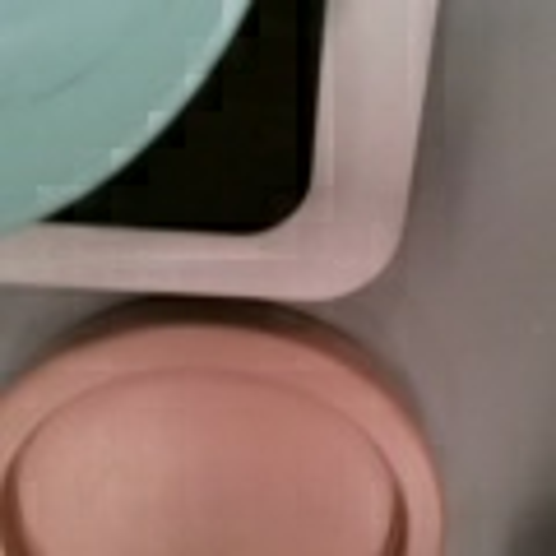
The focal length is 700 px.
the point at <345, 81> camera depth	13.3cm
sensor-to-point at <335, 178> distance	14.0cm
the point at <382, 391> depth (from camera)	17.1cm
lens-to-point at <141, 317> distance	17.1cm
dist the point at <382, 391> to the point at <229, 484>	6.1cm
